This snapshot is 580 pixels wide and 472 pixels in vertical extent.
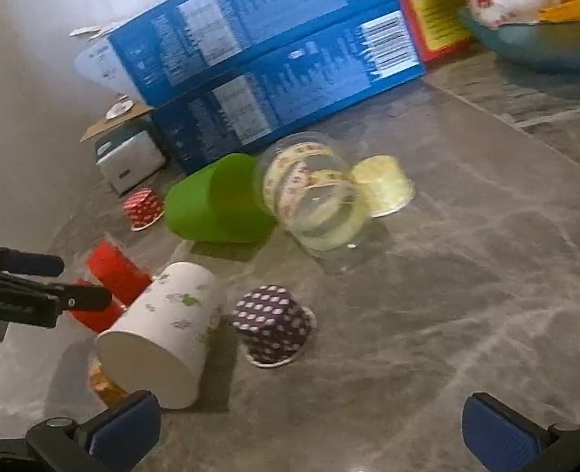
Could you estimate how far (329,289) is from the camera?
0.31 meters

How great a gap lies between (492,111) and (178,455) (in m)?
0.38

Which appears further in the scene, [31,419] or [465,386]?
[31,419]

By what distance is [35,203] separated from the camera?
77.4 centimetres

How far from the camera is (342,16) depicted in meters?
0.48

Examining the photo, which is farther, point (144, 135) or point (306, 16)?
point (144, 135)

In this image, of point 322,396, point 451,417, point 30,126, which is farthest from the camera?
point 30,126

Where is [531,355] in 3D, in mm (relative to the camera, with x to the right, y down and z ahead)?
(120, 57, 210)

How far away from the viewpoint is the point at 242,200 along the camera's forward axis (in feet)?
1.26

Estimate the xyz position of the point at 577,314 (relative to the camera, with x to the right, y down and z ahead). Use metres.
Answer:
(0.149, 0.038, 0.214)

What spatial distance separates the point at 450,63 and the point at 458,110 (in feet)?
0.46

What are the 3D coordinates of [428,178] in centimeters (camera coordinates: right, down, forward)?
(10.8, -4.7, 36.4)

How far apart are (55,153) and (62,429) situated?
30.22 inches

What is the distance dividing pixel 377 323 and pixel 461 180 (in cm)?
14.1

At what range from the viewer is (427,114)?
446 millimetres

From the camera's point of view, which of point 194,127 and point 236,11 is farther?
point 194,127

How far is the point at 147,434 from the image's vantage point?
0.11 meters

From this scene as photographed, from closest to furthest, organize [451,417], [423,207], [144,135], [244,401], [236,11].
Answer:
1. [451,417]
2. [244,401]
3. [423,207]
4. [236,11]
5. [144,135]

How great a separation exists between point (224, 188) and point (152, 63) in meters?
0.20

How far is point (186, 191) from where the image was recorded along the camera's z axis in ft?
1.28

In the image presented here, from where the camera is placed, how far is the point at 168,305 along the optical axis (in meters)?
0.28

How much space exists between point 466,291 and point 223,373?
159 mm

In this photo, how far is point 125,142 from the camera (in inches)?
24.68
